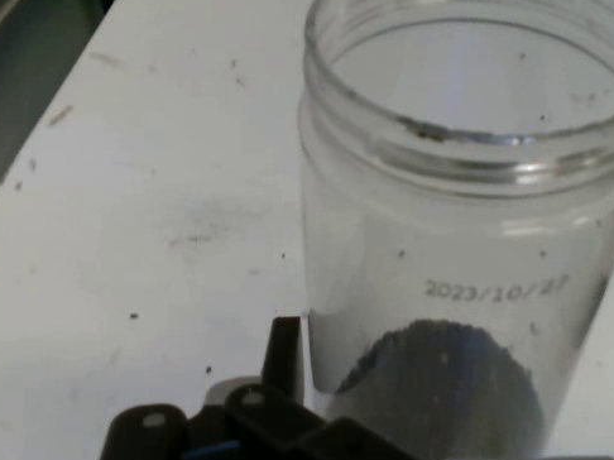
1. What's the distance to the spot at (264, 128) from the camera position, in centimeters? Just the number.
39.6
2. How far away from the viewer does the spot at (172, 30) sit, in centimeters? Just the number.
46.5
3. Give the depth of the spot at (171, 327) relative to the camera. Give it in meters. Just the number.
0.310
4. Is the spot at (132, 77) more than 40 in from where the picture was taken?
No
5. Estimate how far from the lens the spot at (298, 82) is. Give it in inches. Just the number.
16.6
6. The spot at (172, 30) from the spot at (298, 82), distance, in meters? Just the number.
0.096
